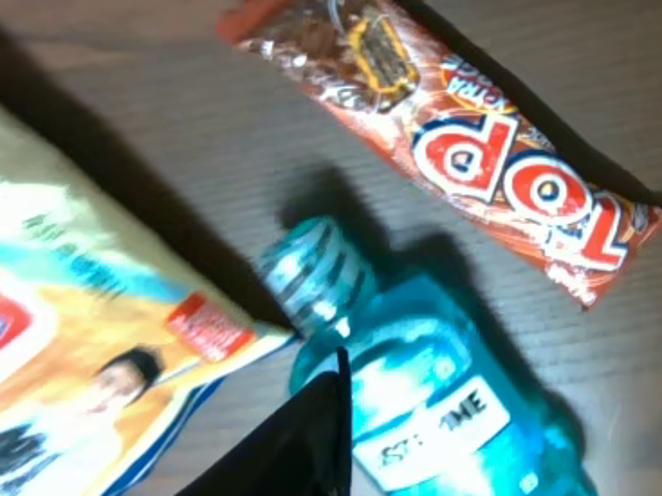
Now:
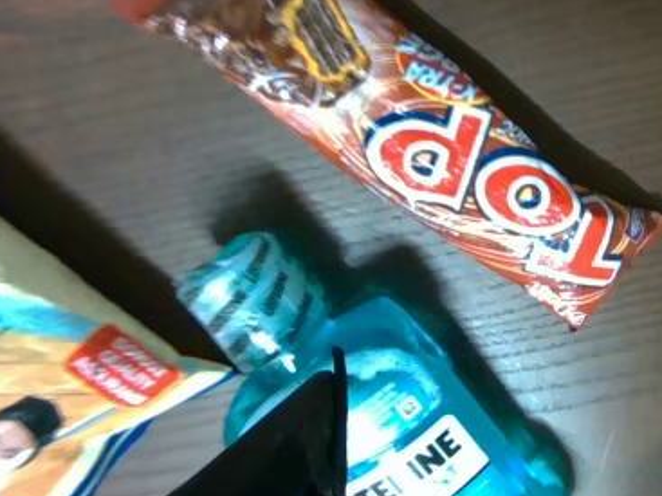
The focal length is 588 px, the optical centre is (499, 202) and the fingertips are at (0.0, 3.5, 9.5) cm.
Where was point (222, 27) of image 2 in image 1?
[302, 48]
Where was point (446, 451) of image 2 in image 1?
[474, 409]
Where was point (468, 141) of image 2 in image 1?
[498, 144]
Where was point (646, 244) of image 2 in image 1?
[650, 236]
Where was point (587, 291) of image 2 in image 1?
[597, 274]
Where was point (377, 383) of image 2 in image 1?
[418, 346]
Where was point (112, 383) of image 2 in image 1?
[200, 340]
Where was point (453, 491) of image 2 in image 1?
[480, 444]
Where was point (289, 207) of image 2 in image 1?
[344, 199]
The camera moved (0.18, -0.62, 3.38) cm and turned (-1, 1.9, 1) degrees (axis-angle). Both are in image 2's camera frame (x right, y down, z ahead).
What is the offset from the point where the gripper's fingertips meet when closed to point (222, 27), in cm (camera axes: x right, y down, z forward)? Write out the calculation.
In image 1: (302, 48)
Lens distortion: small
Corrected for the turn = (302, 48) rotated by (1, -1.9, -1) degrees = (276, 39)
Disparity in x = 276 - 222 = 54 px
Pixels from centre = 276 - 499 = -223 px
Depth = (focal length · move right - pixels from centre · move ahead) / disparity = (588 · 0.18 - (-223) · 3.38) / 54 = (105.84 - (-753.74)) / 54 = 859.58 / 54 = 15.9 cm
Right of the camera = (x - centre x) · depth / focal length = (222 - 499) · 15.9 / 588 = -7.5 cm
Down from the camera = (y - centre y) · depth / focal length = (27 - 202) · 15.9 / 588 = -4.7 cm
From the fingertips = (right, down, depth) - fingertips = (-7.5, -4.7, 15.9) - (0.0, 3.5, 9.5) = (-7.5, -8.2, 6.4) cm
Would the fingertips close on that exact spot? no
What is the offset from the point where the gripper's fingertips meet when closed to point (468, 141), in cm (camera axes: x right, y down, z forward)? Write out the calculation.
In image 1: (498, 144)
Lens distortion: small
Corrected for the turn = (498, 144) rotated by (1, -1.9, -1) degrees = (477, 134)
Disparity in x = 477 - 468 = 9 px, too small to triangulate
Depth ≈ 17.5 cm
Right of the camera = (x - centre x) · depth / focal length = (468 - 499) · 17.5 / 588 = -0.9 cm
Down from the camera = (y - centre y) · depth / focal length = (141 - 202) · 17.5 / 588 = -1.8 cm
From the fingertips = (right, down, depth) - fingertips = (-0.9, -1.8, 17.5) - (0.0, 3.5, 9.5) = (-0.9, -5.3, 8.0) cm
Would the fingertips close on that exact spot? no
